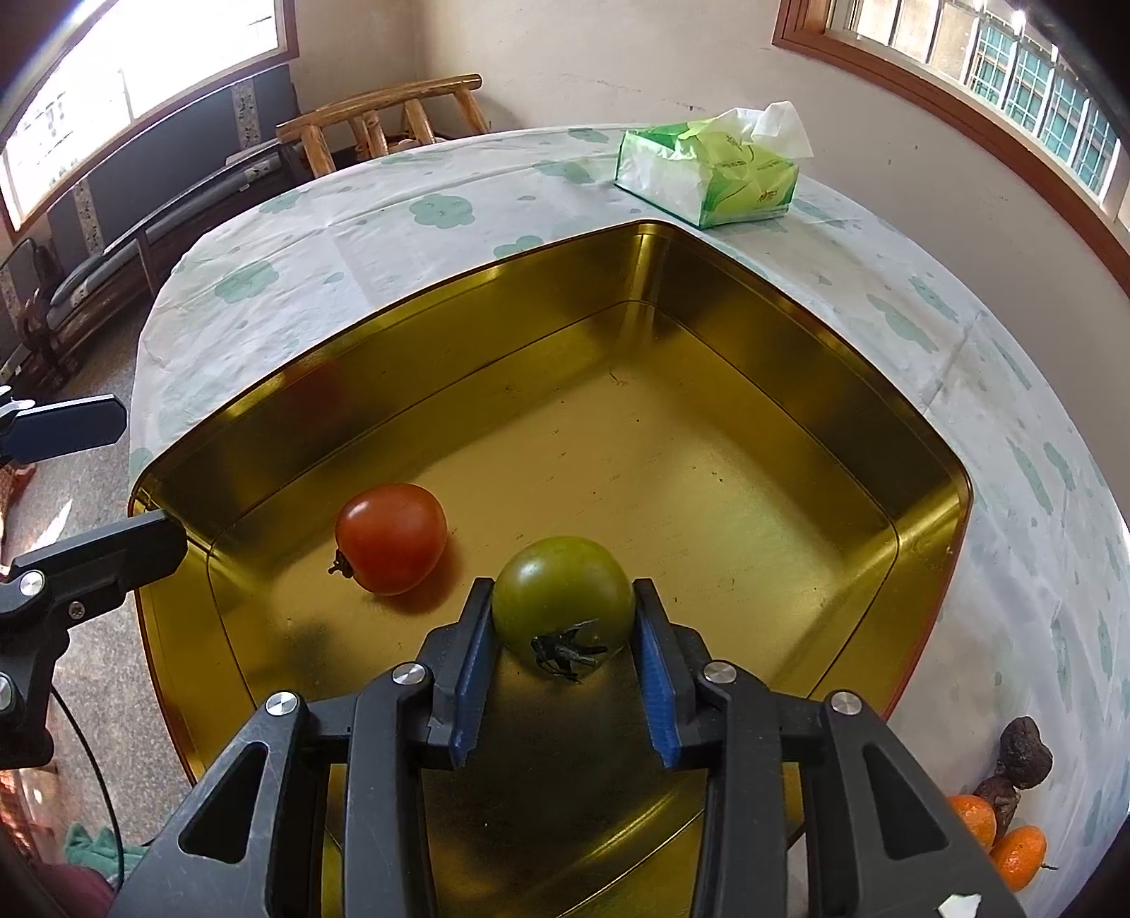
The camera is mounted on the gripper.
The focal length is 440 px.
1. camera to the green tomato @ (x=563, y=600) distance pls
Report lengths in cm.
9.7
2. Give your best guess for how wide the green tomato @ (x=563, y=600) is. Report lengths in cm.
3.4
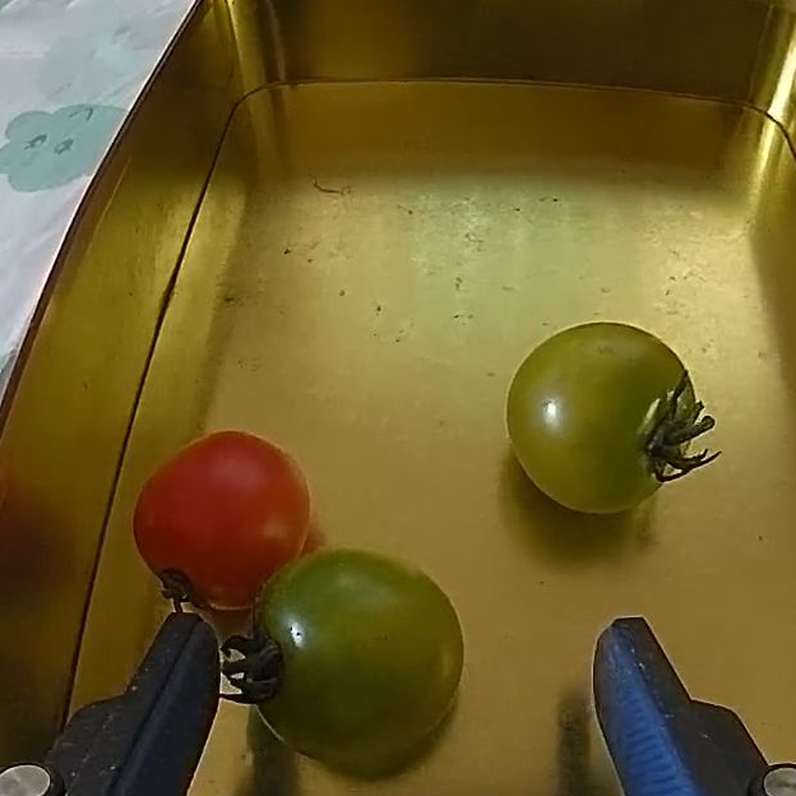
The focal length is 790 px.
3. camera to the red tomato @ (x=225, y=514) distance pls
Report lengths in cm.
13.4
